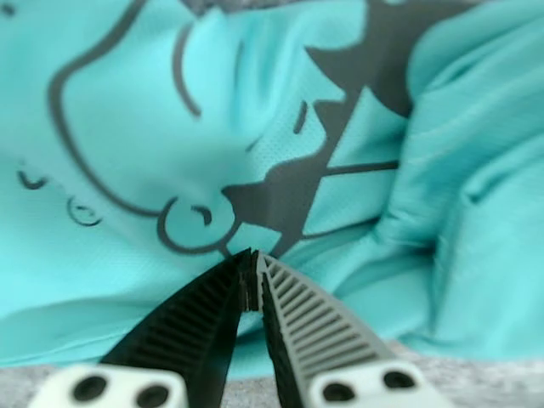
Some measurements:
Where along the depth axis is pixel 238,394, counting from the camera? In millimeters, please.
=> Around 165 millimeters.
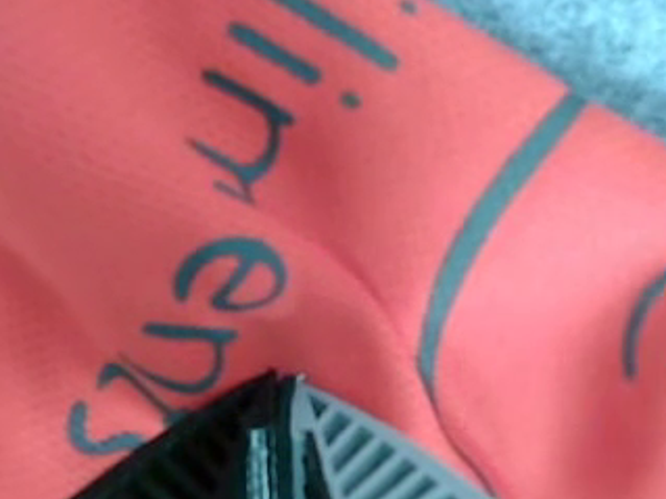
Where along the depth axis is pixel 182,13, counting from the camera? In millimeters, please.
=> Around 116 millimeters.
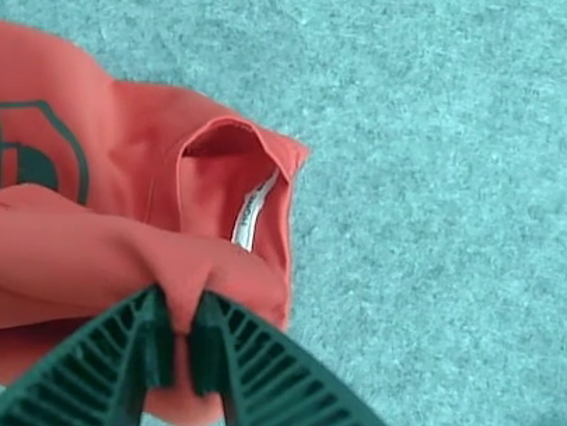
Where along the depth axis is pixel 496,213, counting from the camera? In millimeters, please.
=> Around 314 millimeters.
